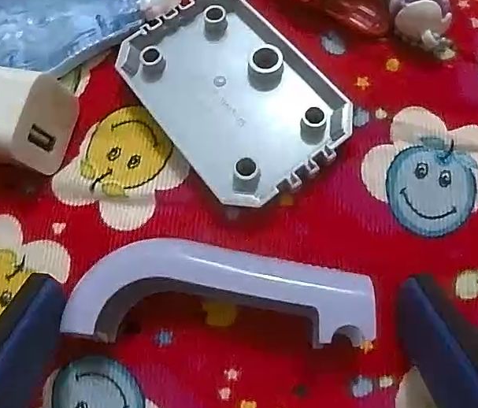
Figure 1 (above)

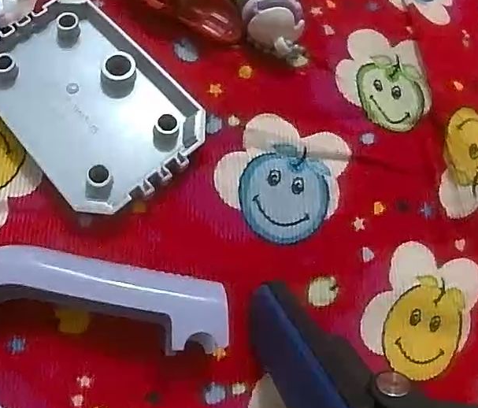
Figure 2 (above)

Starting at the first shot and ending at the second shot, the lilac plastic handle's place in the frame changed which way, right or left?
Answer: left
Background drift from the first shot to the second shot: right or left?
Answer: left
